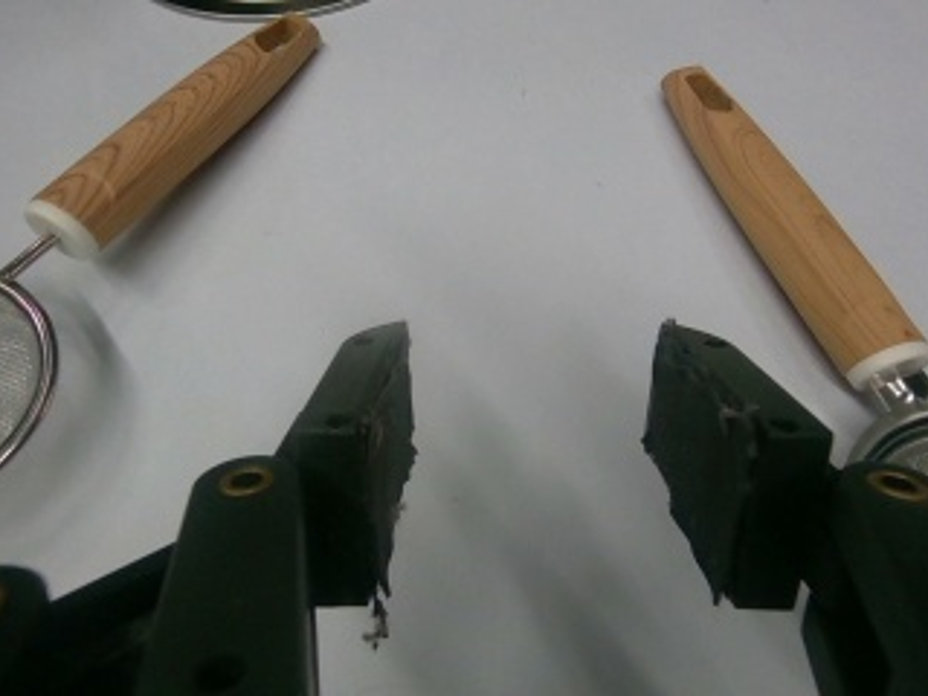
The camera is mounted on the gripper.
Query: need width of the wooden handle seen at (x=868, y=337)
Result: Maybe 2 cm.
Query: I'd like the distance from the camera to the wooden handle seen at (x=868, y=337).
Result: Close to 15 cm.
